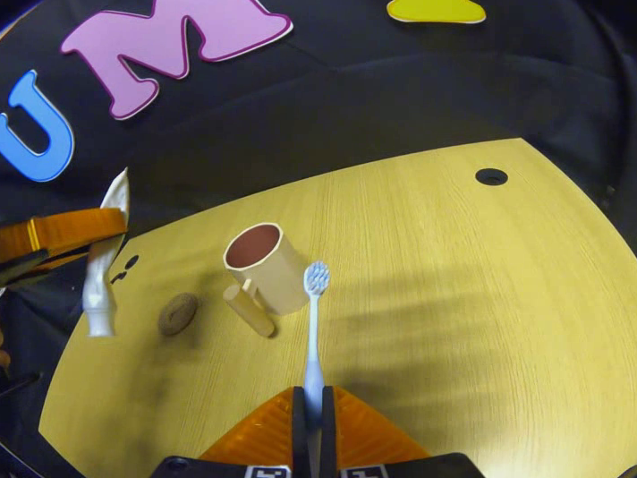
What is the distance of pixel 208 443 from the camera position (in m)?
0.23

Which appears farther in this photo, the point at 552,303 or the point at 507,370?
the point at 552,303

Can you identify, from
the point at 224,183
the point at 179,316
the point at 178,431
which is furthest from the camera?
the point at 224,183

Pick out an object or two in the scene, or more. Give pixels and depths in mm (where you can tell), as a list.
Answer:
- round coaster (177, 313): 418 mm
- beige cup (264, 269): 293 mm
- wooden desktop (496, 310): 243 mm
- toothbrush (314, 328)

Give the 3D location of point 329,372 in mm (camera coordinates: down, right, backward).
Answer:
(152, 12, -261)

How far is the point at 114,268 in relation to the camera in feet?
2.23

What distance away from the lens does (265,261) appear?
0.29 m

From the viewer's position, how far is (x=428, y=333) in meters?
0.26

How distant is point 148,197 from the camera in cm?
59.1

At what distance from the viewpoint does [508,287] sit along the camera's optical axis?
0.26 m

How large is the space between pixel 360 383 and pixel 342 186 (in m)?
0.40

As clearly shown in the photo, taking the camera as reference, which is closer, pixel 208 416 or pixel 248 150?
pixel 208 416

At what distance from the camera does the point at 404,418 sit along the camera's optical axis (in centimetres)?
19.7

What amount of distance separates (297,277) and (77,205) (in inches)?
26.74

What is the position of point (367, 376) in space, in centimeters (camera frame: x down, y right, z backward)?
(14.7, 4.8, -24.4)

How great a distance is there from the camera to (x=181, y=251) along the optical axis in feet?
1.89

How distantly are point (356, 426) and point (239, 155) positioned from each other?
533mm

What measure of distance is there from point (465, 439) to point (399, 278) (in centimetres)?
21.2
